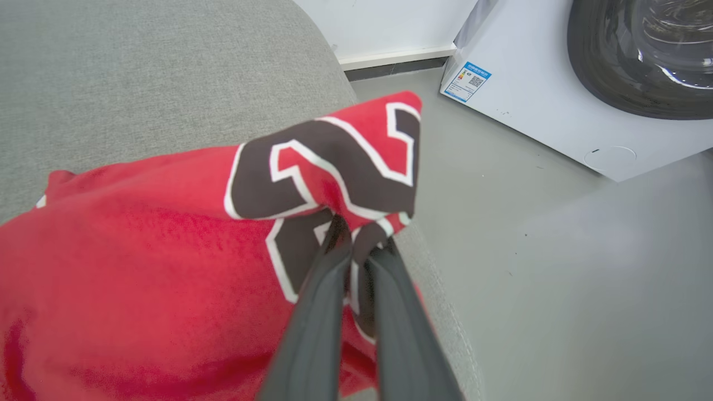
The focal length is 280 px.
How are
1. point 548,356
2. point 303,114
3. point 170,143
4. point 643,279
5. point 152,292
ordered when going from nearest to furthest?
point 152,292 < point 170,143 < point 303,114 < point 548,356 < point 643,279

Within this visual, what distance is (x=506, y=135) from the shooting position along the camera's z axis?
795 millimetres

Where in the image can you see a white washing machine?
(557,83)

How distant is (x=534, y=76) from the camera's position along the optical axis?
2.094 ft

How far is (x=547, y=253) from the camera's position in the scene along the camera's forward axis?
63.0 cm

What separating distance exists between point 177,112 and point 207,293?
131 millimetres

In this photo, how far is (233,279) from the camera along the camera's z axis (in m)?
0.149

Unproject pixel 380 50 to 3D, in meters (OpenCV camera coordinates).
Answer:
(0.060, -0.351, 0.651)

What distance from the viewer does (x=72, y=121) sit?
17.0 centimetres

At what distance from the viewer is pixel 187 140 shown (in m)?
0.187

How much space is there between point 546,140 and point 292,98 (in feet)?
2.641

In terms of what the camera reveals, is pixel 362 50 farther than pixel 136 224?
Yes

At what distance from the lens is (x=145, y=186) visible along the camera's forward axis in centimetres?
14.3

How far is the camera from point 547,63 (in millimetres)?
602

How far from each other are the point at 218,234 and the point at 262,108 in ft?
0.370

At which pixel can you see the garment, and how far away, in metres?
[139, 250], 0.145 metres

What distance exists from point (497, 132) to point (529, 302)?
47.3cm

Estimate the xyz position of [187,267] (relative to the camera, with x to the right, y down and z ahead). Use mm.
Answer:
(-92, 39, 148)

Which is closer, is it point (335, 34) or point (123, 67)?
point (123, 67)
